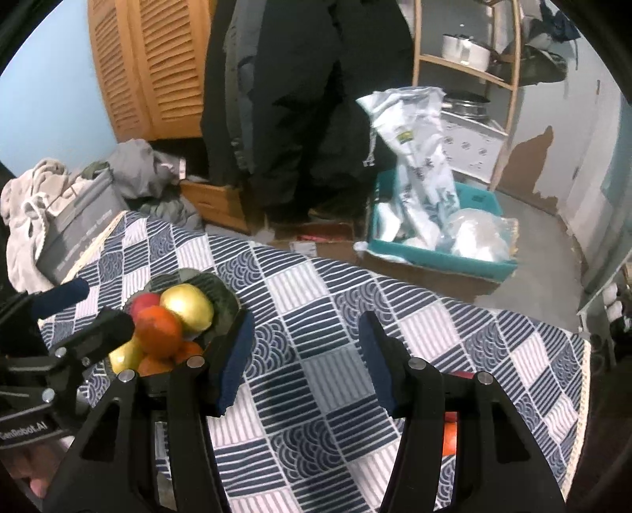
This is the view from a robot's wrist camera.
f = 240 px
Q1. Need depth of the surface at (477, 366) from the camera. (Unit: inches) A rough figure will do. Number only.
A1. 10

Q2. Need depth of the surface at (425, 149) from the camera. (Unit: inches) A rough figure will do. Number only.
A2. 18

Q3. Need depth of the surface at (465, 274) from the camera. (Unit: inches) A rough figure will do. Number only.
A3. 17

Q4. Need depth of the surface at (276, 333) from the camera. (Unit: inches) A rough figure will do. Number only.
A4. 12

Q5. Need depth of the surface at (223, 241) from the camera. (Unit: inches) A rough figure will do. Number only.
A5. 17

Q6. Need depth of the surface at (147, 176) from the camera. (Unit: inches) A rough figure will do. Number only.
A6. 27

